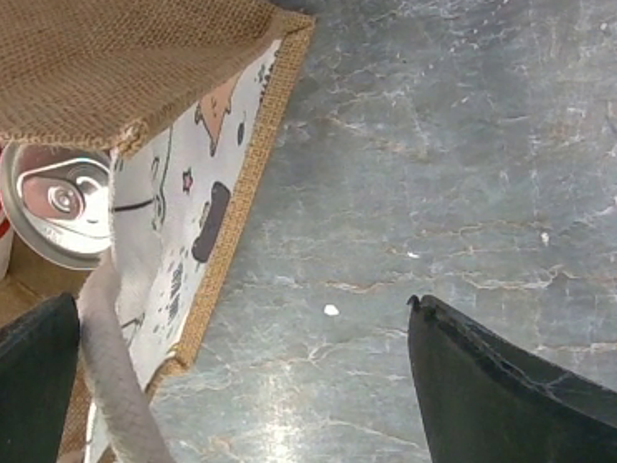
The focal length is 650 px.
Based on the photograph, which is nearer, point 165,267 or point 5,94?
point 5,94

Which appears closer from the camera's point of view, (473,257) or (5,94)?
(5,94)

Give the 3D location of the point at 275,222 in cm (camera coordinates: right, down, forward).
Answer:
(-1.8, -0.5, 33.2)

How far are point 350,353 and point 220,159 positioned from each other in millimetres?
155

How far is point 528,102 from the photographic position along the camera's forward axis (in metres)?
0.279

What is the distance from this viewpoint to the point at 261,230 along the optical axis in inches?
13.21

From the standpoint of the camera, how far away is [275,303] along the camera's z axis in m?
0.354

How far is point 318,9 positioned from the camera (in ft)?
0.925

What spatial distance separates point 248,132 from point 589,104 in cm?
14.0

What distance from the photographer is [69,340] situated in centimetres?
13.6

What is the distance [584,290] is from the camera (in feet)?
1.012

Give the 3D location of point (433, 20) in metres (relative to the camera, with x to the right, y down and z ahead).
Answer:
(0.051, -0.086, 0.274)

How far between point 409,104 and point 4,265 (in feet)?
0.790

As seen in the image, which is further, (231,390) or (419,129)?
(231,390)

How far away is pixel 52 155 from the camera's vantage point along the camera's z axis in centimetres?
20.9

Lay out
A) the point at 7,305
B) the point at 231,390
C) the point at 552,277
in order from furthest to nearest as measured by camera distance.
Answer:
1. the point at 231,390
2. the point at 7,305
3. the point at 552,277

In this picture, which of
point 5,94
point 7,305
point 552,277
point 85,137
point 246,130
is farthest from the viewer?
point 7,305

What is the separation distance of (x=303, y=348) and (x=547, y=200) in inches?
5.87

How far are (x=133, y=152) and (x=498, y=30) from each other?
0.176 m

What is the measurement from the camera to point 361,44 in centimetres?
28.4

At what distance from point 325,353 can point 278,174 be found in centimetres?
10.7

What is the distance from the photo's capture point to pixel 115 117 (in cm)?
16.3

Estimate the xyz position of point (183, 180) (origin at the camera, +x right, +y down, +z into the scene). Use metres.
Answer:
(-0.040, -0.016, 0.205)
